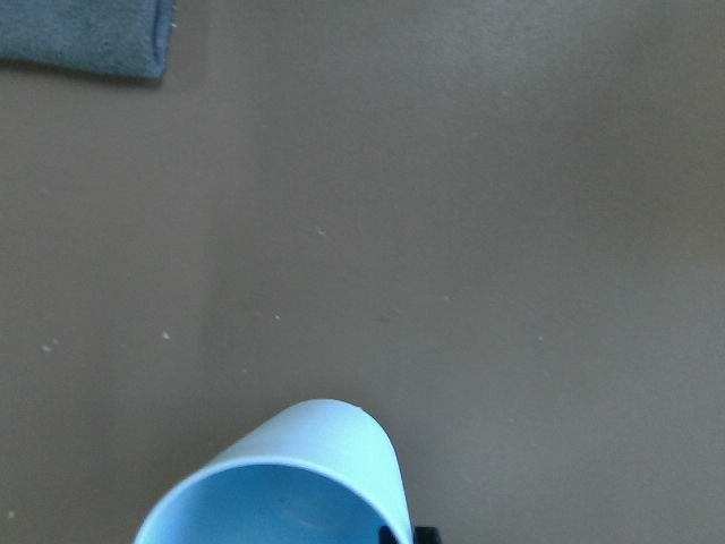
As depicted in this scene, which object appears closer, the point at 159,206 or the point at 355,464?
the point at 355,464

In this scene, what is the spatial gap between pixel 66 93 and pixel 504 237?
0.635ft

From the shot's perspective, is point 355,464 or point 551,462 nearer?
point 355,464

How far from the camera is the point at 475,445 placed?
216 mm

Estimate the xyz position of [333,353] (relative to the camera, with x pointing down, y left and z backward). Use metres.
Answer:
(0.035, 0.013, -0.219)

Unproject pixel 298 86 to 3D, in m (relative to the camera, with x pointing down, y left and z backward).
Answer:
(-0.075, 0.027, -0.215)

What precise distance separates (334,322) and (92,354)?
10.6cm

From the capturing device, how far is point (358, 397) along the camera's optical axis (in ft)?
0.717

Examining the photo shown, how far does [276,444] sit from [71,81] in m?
0.175

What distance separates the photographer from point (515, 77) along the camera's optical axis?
0.686 feet

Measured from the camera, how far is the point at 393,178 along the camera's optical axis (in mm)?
214

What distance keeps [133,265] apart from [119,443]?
77mm

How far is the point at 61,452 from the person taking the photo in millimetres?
229

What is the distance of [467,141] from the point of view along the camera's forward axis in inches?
8.32

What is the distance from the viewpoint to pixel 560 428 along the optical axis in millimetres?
214

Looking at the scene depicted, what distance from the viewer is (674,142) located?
0.206m

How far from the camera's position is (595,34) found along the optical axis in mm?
206

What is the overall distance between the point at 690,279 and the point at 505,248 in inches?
2.89

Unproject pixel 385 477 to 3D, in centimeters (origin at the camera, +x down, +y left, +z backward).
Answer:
(7.1, -0.7, -17.8)

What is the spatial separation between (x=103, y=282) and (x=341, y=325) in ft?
0.340
